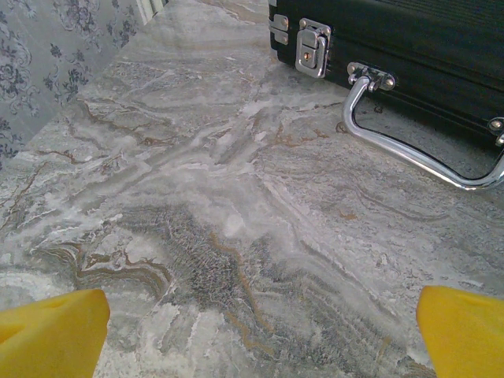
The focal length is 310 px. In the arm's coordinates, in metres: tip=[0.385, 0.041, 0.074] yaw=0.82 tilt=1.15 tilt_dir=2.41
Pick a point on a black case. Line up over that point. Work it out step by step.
Black case: at (439, 46)
Where the gripper would land: (266, 352)
Gap right in the picture: about 0.103 m
Gap up in the picture: about 0.141 m
Picture right, in the arm's axes = (cos(yaw), sin(yaw)) = (cos(0.82), sin(0.82)) = (0.682, 0.731)
Picture up, in the arm's axes = (-sin(yaw), cos(yaw)) = (-0.731, 0.682)
Move = gap right * picture right + gap up * picture up = 0.103 * (0.682, 0.731) + 0.141 * (-0.731, 0.682) = (-0.033, 0.171) m
Goal = tip + move = (0.385, 0.041) + (-0.033, 0.171) = (0.352, 0.212) m
Distance to move = sqrt((-0.033)^2 + 0.171^2) = 0.174 m
Lined up before the move (within 0.02 m)? 0.174 >= 0.02, so no
